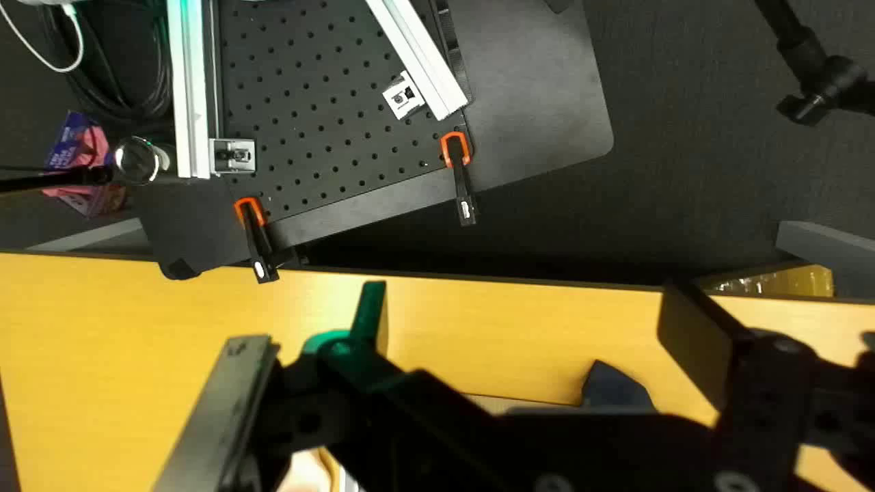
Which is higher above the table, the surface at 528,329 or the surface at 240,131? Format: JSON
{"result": "surface at 240,131"}
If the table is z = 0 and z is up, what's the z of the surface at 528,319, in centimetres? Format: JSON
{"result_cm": 0.0}
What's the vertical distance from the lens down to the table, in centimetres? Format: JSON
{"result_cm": 63.0}
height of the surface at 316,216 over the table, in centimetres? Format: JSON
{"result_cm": 9.1}
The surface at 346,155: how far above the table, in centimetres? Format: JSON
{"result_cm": 9.4}
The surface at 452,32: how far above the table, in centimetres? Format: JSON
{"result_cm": 9.6}
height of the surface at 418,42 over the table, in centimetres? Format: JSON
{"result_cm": 11.2}
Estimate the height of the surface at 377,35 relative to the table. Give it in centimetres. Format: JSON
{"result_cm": 9.6}
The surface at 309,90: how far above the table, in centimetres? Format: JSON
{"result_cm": 9.3}
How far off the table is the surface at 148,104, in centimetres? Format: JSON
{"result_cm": 10.4}
